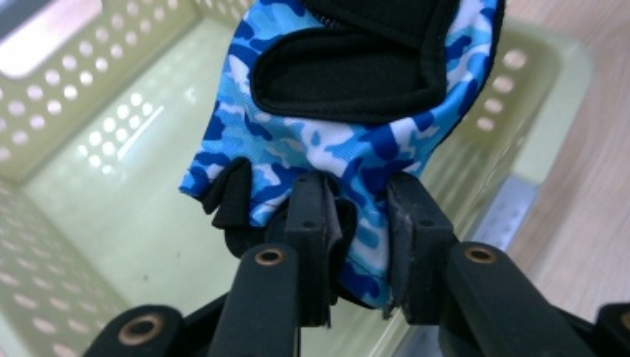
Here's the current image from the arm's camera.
camera-to-point at column 420, row 285 distance ... 7.5 cm
camera-to-point at column 47, row 295 distance ... 15.7 cm
camera-to-point at column 450, row 20 distance ... 8.4 cm
camera-to-point at column 149, row 12 distance ... 27.4 cm
camera-to-point at column 439, row 55 distance ... 8.3 cm
camera-to-point at column 204, row 27 distance ... 29.8 cm
camera-to-point at column 141, row 207 distance ... 23.5 cm
Distance (the point at column 204, row 27, the point at column 141, row 207) ... 15.9 cm
